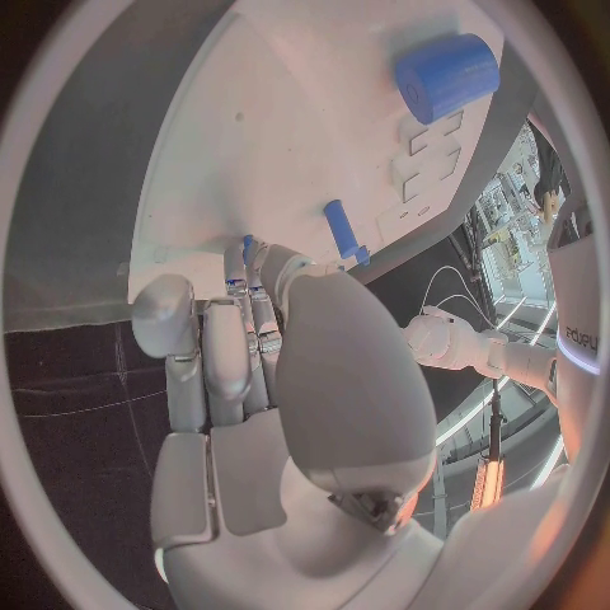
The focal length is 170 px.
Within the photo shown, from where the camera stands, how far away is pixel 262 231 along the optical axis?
146 mm

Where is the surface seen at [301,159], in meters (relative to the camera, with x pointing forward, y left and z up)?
(0.096, -0.002, 0.075)

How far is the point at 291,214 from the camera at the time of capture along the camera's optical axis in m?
0.141

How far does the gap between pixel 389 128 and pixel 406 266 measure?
708 mm

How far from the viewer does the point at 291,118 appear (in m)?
0.070

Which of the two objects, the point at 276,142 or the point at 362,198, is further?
the point at 362,198

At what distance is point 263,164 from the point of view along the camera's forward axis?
8.9cm

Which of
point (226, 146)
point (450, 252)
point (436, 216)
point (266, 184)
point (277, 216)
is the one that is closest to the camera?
point (226, 146)

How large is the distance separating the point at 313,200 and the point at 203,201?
3.41 inches

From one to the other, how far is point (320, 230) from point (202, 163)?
0.452 feet

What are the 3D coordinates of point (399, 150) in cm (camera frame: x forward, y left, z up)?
(11.0, -8.7, 10.6)

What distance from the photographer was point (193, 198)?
86mm

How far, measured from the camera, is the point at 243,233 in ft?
0.445

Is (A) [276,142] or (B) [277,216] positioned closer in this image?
(A) [276,142]

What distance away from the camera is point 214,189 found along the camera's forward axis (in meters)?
0.088

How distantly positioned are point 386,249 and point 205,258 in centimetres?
37.1

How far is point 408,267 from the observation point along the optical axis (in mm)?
661

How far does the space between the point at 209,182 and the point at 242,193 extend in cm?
2.4

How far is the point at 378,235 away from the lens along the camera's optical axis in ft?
0.834

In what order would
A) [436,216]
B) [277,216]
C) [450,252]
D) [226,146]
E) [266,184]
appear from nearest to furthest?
[226,146] → [266,184] → [277,216] → [436,216] → [450,252]

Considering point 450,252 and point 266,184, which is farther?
point 450,252

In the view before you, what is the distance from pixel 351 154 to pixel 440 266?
2.516ft

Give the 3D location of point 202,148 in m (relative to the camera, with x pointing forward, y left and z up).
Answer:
(0.064, 0.048, 0.062)
